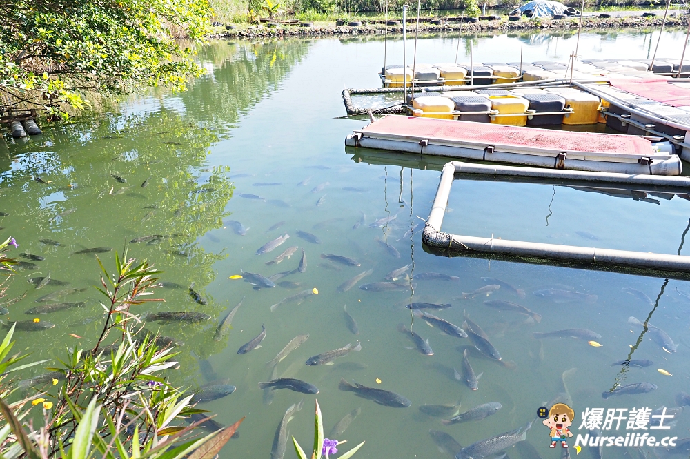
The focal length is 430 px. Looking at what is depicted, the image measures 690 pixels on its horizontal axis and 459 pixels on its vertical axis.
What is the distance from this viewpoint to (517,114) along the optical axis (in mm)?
11648

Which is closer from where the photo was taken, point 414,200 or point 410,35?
point 414,200

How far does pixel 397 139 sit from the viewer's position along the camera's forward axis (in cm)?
1005

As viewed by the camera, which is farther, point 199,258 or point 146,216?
point 146,216

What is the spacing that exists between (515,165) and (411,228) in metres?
3.88

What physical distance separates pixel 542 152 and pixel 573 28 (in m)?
45.3

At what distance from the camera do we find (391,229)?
693cm

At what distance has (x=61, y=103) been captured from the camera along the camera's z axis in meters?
14.4

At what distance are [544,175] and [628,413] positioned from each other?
18.1 feet

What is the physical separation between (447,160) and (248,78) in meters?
14.1

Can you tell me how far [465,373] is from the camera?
4223 mm

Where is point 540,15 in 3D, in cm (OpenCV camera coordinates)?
(2280, -2498, 4997)

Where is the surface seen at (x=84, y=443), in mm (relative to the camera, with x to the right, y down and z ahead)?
(-736, 605, 1211)

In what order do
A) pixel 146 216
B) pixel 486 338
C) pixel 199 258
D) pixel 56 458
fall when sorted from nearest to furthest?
1. pixel 56 458
2. pixel 486 338
3. pixel 199 258
4. pixel 146 216

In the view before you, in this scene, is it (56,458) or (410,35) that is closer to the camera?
(56,458)

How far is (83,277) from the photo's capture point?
5852 millimetres

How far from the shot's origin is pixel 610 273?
225 inches

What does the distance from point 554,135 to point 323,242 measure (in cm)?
646

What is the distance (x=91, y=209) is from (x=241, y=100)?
9.87m

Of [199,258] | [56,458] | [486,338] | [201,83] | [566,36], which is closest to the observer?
[56,458]

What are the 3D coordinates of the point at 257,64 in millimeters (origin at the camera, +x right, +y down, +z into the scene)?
(-5112, -9602, 24906)

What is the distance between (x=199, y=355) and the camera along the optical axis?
4551 millimetres

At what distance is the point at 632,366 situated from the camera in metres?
4.27
